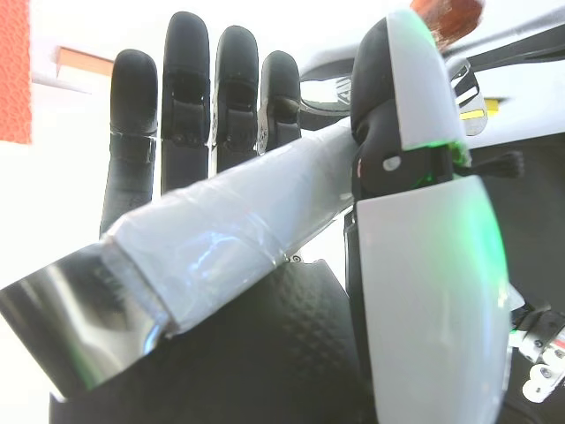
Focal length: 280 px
Prompt: Could you estimate how far point [512, 28] is from the camera? Answer in cm.
Response: Approximately 19.6 cm.

Prompt: How far back from the lens is point [486, 64]? Answer in cm.
Response: 21.4 cm.

Prompt: Point [350, 51] further away than point [47, 14]?
Response: yes

Prompt: please estimate depth for point [338, 114]
Answer in cm.
Response: Its depth is about 37.0 cm.

Prompt: Tell me how far it is between point [119, 42] and point [26, 143]. Answer in cm.
Response: Looks like 12.6 cm.

